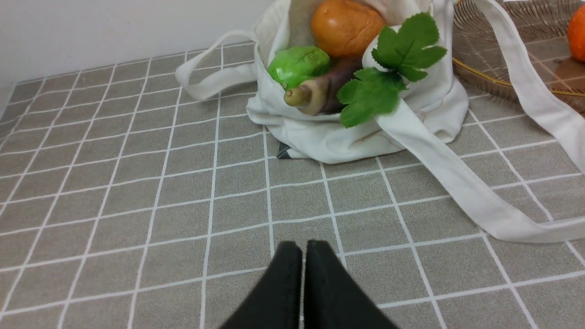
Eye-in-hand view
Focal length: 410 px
the spot at 45,68 range from camera	51.8 cm
the spot at 223,23 range from camera	50.5 cm
the spot at 262,34 range from camera	39.6 cm
the spot at 111,154 range from camera	38.1 cm
the spot at 52,299 range from camera	27.1 cm
the spot at 162,312 range from camera	25.5 cm
est. distance the spot at 45,68 to the spot at 52,299	35.9 cm
